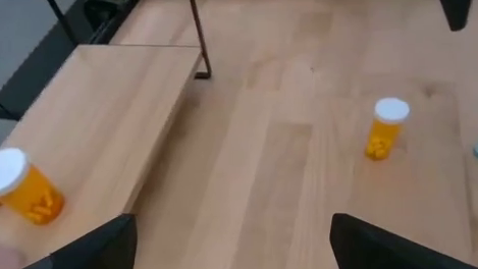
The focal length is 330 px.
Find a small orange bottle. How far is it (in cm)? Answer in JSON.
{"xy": [390, 109], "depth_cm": 28.1}
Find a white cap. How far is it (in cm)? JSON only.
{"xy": [3, 169], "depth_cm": 26.8}
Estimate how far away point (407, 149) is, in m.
0.325
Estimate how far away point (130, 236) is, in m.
0.100
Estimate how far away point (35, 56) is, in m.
2.232
